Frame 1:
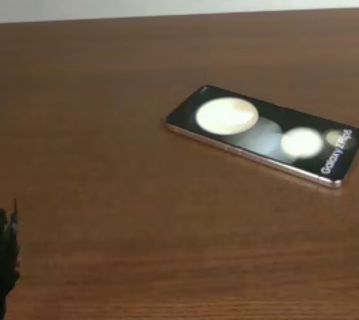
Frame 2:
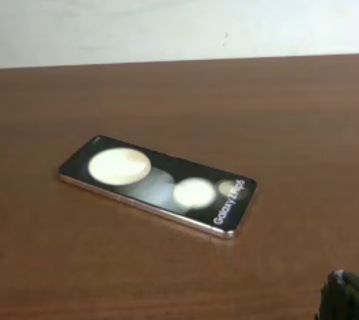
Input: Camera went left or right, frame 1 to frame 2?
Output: right
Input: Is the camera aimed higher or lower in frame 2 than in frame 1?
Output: higher
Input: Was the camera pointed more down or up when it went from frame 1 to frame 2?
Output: up
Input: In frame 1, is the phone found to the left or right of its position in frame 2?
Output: right
